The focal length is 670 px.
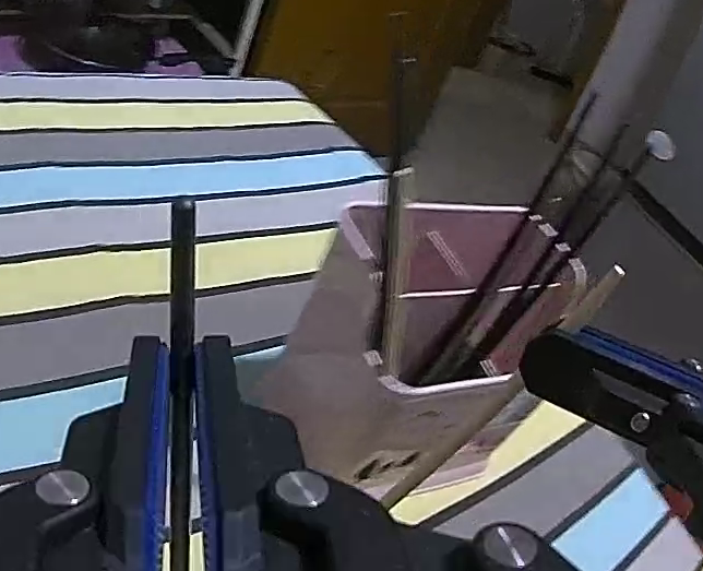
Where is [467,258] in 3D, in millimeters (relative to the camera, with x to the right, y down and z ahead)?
(72, -15, 409)

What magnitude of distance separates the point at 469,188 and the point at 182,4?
125.7 cm

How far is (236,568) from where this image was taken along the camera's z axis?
7.5 centimetres

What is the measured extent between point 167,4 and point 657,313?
142.4 centimetres

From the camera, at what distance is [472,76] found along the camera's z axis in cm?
350.5

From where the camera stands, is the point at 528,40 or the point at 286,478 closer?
the point at 286,478

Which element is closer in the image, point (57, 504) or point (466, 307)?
point (57, 504)

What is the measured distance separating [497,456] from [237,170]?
335 mm

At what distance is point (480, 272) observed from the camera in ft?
1.383

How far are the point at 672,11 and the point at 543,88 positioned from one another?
1254 mm

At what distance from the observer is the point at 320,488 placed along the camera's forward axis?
0.086 meters

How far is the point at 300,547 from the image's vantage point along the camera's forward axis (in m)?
0.081

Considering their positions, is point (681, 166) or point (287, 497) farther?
point (681, 166)

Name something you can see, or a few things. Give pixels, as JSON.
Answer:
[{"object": "black chopstick", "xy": [183, 283]}]

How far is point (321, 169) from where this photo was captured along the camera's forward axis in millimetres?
646

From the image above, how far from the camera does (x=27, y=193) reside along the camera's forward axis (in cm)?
45.3

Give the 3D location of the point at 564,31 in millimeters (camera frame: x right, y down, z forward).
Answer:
(1434, -1531, 3925)

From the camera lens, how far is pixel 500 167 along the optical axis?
2.699 metres
